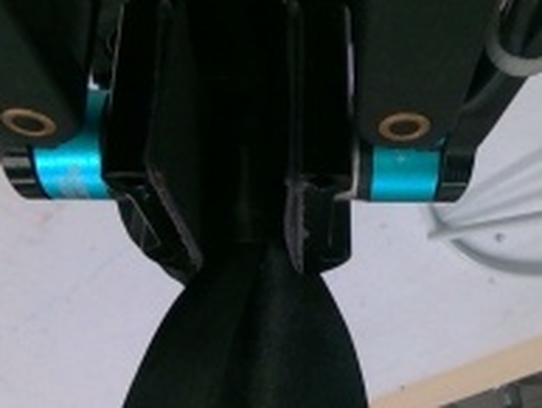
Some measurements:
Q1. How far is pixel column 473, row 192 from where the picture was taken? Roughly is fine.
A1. 0.28 meters.

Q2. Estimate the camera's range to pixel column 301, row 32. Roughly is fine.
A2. 0.08 meters.

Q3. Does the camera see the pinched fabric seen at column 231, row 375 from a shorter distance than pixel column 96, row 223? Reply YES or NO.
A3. YES.

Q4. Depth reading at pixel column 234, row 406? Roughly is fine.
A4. 0.09 meters.

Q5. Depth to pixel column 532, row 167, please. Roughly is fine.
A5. 0.26 meters.

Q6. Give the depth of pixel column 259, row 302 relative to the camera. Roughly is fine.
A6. 0.09 meters.

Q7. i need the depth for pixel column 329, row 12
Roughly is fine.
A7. 0.08 meters.

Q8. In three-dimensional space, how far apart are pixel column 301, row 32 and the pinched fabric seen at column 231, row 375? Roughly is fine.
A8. 0.05 meters.

